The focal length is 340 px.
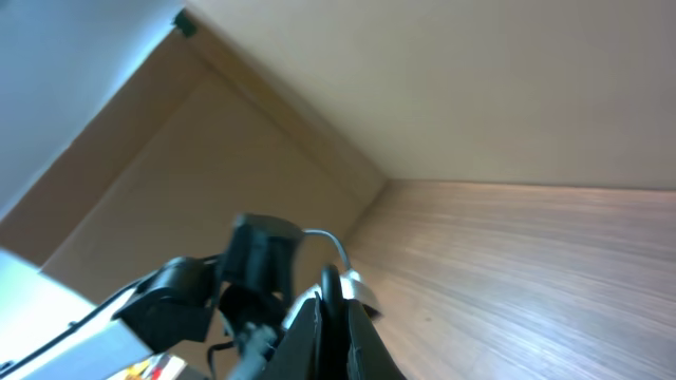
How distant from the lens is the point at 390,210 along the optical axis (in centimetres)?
95.2

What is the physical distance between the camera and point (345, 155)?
1.055m

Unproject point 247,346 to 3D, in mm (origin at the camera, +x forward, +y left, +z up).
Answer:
(275, 70, -127)

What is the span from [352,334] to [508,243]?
56.6cm

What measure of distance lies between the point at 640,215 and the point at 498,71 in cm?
25.3

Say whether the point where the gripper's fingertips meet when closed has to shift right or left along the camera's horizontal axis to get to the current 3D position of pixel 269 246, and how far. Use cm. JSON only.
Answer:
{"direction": "left", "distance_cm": 6.0}

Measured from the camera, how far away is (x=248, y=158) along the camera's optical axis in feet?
3.228

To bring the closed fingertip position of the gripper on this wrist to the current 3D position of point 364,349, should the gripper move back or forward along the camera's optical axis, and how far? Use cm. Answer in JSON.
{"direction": "back", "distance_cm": 3.0}

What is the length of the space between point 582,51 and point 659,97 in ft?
0.281

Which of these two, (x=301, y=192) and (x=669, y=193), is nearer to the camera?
(x=669, y=193)

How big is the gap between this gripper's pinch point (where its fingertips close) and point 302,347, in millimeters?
30

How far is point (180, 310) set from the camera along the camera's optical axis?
0.302 metres

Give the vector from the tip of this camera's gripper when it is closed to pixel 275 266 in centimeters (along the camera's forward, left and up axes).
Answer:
(22.6, 5.5, -3.8)

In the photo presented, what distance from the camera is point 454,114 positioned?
585 mm

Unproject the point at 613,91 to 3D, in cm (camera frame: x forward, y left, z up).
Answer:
(36.4, -29.9, 10.5)

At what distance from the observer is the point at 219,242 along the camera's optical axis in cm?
96.4

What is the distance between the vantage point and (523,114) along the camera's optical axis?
47.9cm

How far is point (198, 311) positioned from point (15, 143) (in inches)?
36.99

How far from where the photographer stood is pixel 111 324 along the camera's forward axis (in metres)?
0.299

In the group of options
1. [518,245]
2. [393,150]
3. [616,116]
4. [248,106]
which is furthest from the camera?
[248,106]

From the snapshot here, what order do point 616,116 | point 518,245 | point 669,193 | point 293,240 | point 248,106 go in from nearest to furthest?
point 293,240 < point 616,116 < point 669,193 < point 518,245 < point 248,106

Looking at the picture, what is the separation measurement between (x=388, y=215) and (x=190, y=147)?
1.892ft

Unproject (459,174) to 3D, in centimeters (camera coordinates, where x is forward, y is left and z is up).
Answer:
(76.0, -27.9, 3.2)

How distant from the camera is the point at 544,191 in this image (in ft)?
1.872

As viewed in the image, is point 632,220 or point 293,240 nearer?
point 293,240

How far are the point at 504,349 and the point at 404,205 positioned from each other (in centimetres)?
49.6

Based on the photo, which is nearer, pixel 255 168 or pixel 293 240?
pixel 293 240
